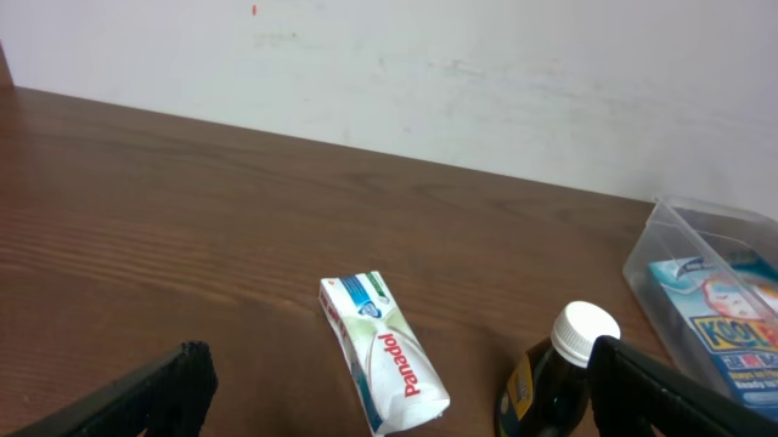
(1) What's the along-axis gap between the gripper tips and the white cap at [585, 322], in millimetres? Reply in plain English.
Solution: The forward distance from the fingertips along the tool axis to the white cap at [585, 322] is 91 millimetres.
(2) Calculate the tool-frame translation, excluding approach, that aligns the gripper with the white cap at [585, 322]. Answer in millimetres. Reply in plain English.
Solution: The in-plane displacement from the gripper axis to the white cap at [585, 322] amounts to 102 millimetres to the right and 67 millimetres down.
